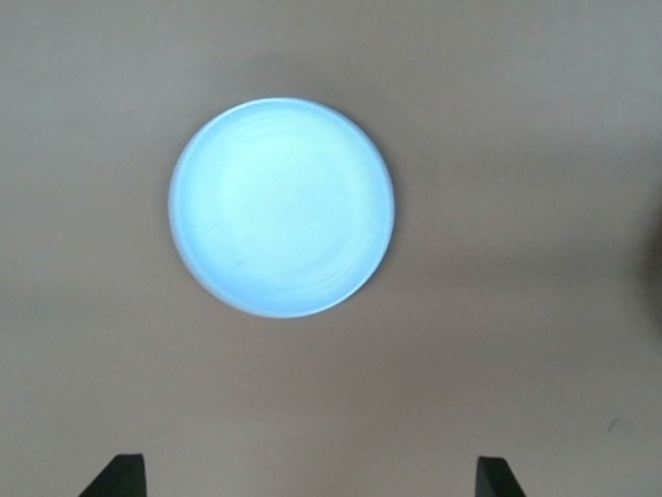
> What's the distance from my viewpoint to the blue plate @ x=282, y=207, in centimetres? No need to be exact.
53 centimetres
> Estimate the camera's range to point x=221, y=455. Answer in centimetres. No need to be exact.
60 centimetres
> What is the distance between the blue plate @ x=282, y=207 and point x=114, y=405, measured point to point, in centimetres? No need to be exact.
28 centimetres
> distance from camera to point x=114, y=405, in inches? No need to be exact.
23 inches
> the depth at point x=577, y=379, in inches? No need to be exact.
22 inches
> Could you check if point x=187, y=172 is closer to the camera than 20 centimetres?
no
